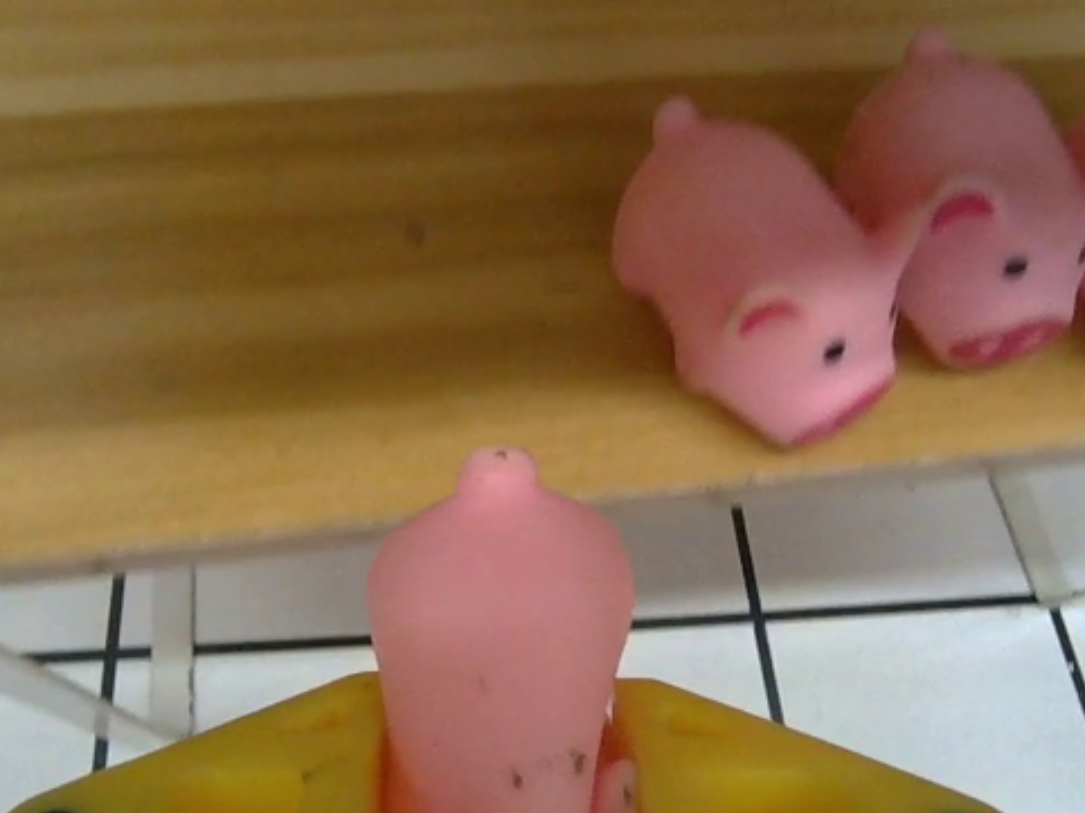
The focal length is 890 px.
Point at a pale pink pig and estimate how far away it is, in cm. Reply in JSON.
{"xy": [498, 629], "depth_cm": 8.2}
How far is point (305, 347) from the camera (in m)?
0.133
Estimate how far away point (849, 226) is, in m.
0.118
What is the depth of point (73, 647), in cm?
26.6
